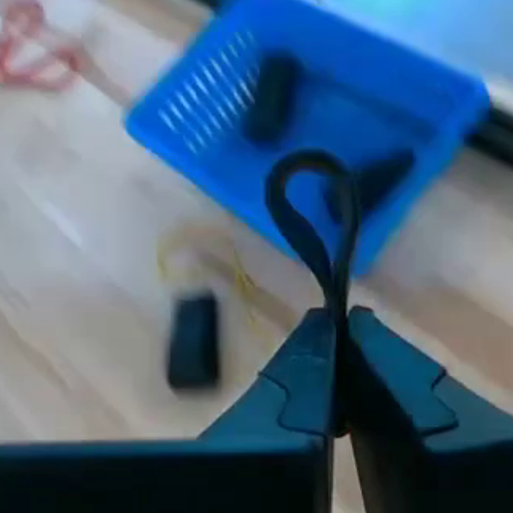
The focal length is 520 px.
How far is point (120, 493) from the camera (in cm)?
3.4
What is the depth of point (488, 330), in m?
0.24
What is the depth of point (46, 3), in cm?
42.6
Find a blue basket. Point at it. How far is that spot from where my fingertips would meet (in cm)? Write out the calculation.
Where the fingertips would meet: at (344, 331), depth ≈ 10.9 cm
Blue basket: at (386, 101), depth ≈ 28.1 cm
Ahead = object depth - fingertip depth = 28.1 - 10.9 = 17.2 cm
Right of the fingertips ≈ 3.9 cm
Down from the fingertips ≈ -9.6 cm
Straight-line distance = √(ahead² + right² + down²) = √(17.2² + 3.9² + (-9.6)²) = 20.1 cm
